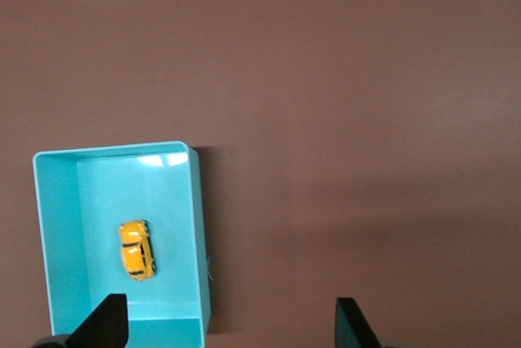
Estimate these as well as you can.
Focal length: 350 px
[request] Do you think the yellow beetle car is narrow enough for the gripper fingers if they open to 2cm? (Y/N)
[reply] N
[request] To bring the yellow beetle car over to the turquoise bin at pixel x=92, y=189, does the robot need to move it down or up in the image?
[reply] up
[request] Should the yellow beetle car be moved right or left so that it lands in the horizontal middle of the photo?
[reply] right
[request] To be centred horizontally in the shot, must the turquoise bin at pixel x=92, y=189 move to the right or to the left?
[reply] right
